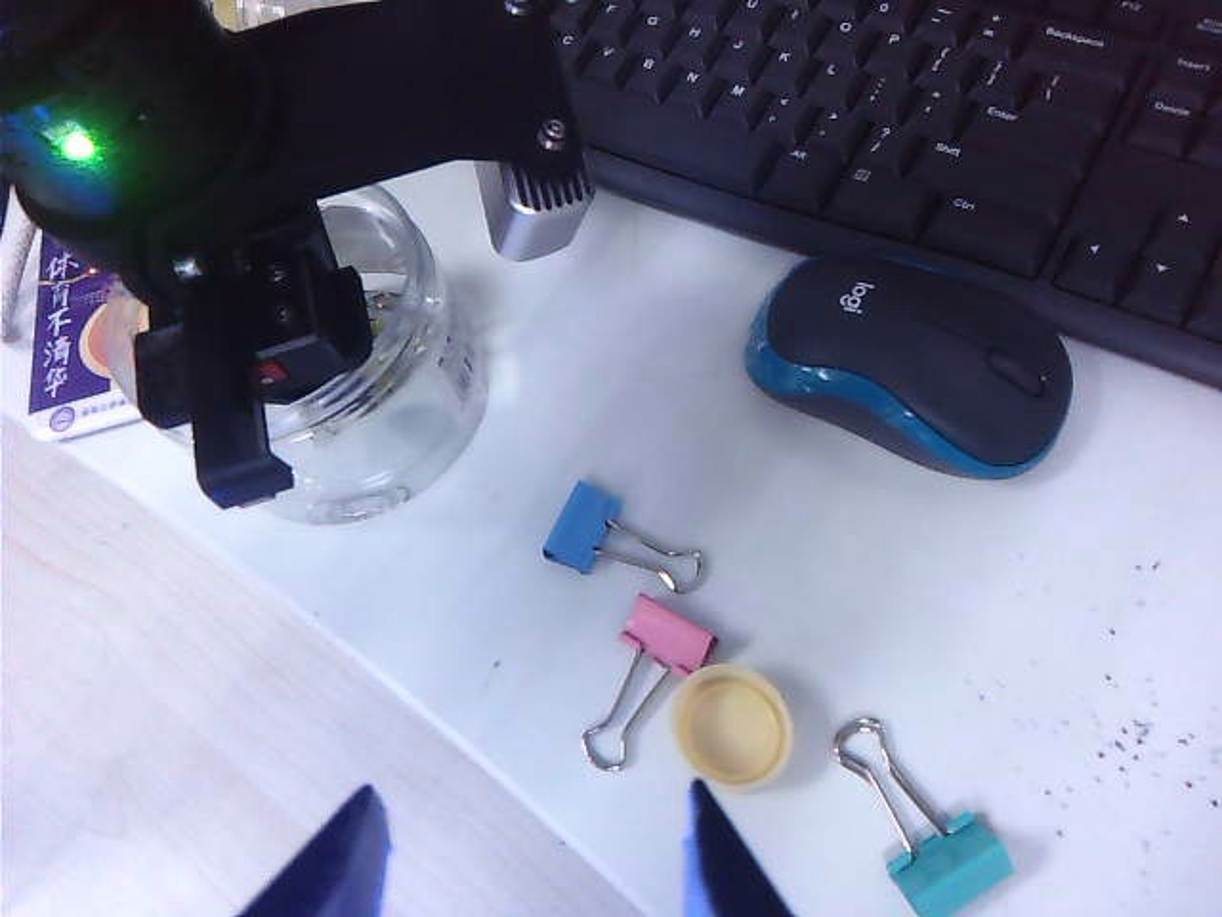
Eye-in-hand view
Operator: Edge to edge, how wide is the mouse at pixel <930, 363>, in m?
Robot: 0.055 metres
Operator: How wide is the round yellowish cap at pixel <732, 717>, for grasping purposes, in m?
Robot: 0.032 metres
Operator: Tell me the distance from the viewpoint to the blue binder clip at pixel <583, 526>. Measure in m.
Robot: 0.272 metres
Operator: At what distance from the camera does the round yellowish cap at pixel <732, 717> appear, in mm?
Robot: 242 millimetres
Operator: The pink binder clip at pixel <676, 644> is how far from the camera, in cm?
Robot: 25.0 centimetres
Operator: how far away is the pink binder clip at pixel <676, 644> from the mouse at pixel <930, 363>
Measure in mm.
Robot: 109 millimetres
